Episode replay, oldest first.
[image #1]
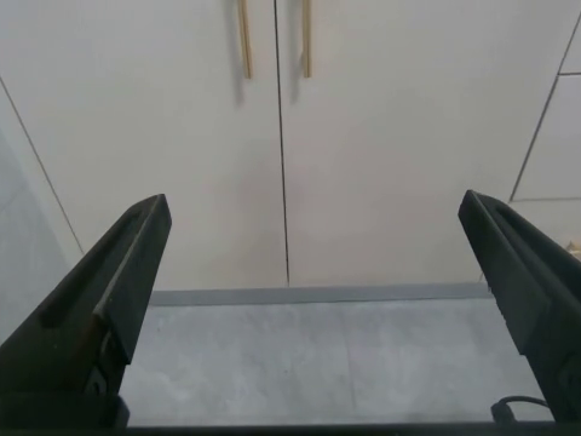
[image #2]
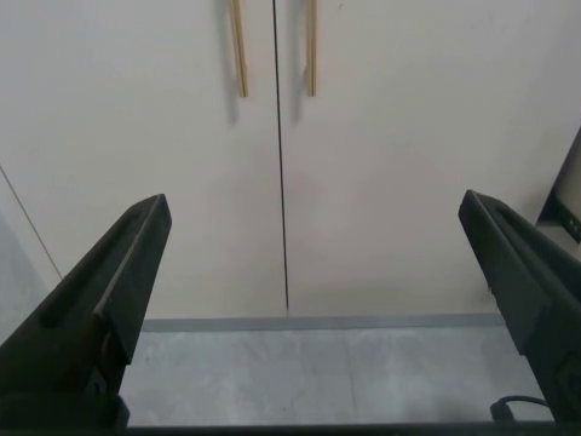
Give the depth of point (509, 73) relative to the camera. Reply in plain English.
Close to 48.0cm.
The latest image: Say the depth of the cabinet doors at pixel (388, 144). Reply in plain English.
Depth: 53.9cm.
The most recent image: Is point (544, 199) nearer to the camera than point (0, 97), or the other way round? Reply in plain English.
Point (0, 97) sits closer.
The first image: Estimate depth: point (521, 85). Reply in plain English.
The camera is 57.6cm from point (521, 85).
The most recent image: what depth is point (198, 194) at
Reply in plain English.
Roughly 58.5cm.
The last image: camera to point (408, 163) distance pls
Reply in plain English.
55.7cm, roughly.
